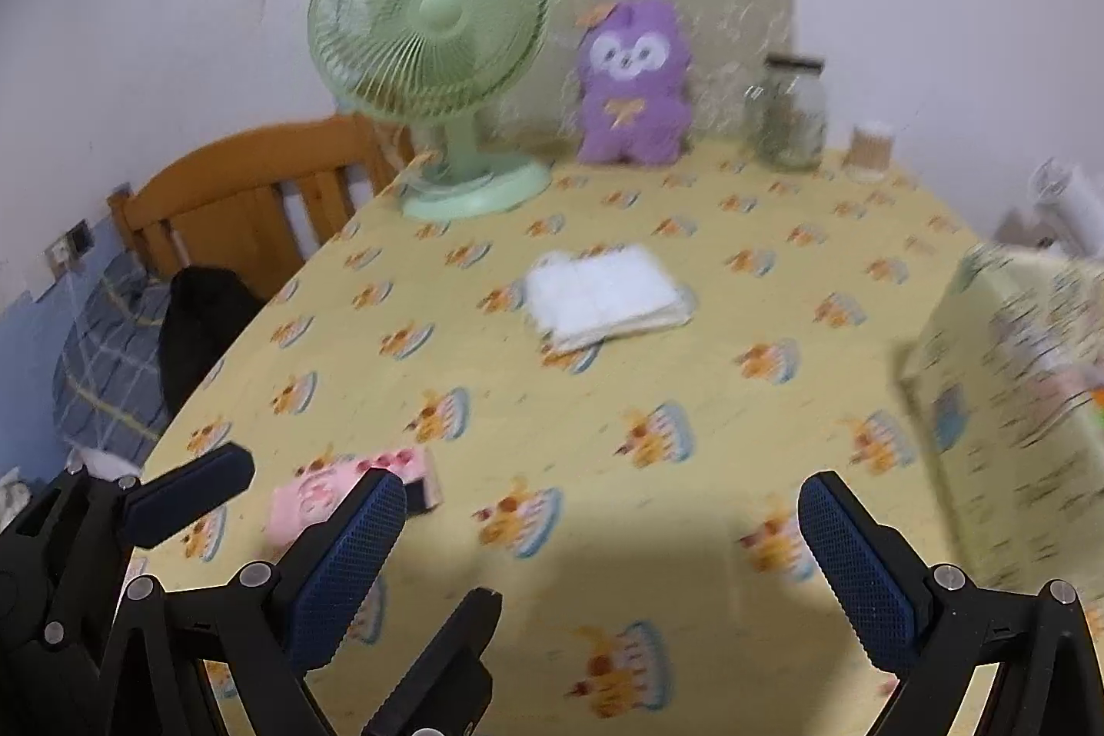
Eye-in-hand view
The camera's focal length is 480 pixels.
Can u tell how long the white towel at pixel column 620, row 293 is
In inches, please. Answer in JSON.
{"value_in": 3.7}
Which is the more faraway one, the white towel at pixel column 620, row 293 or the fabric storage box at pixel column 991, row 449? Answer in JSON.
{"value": "white towel"}
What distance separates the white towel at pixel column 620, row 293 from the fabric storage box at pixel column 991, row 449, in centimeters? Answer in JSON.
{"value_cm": 22.4}
